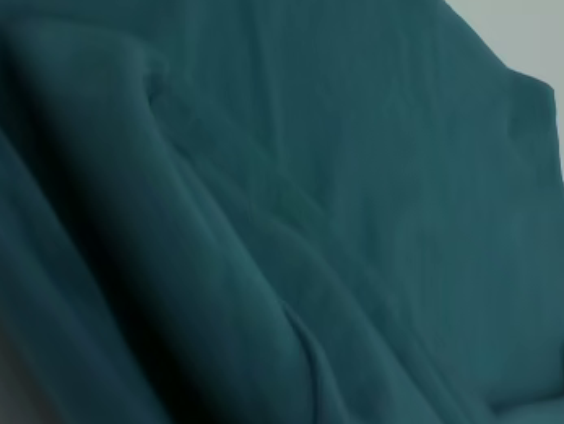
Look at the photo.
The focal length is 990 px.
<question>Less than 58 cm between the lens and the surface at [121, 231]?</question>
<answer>Yep.</answer>
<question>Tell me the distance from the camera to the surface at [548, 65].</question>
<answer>77.1 cm, roughly.</answer>
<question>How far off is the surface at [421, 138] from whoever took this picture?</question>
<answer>Depth: 48.9 cm.</answer>
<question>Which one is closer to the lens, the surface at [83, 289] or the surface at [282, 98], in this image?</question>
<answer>The surface at [83, 289].</answer>
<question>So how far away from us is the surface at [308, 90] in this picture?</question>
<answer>Looks like 40.3 cm.</answer>
